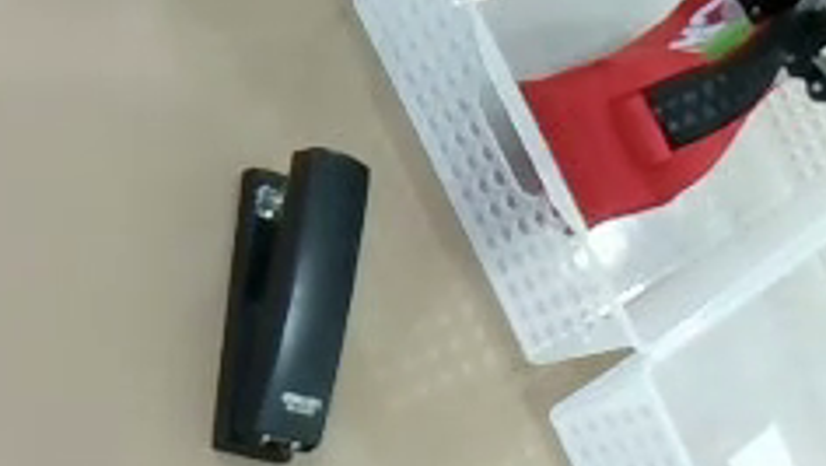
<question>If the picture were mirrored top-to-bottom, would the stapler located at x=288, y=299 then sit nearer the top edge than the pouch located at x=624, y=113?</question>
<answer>yes</answer>
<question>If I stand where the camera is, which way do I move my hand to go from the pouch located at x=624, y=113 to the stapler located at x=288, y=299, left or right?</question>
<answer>left</answer>
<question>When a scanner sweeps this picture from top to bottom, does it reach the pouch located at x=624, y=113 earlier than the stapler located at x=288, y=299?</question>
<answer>yes</answer>
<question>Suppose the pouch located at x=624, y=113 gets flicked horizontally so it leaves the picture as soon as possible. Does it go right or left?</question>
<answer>right</answer>
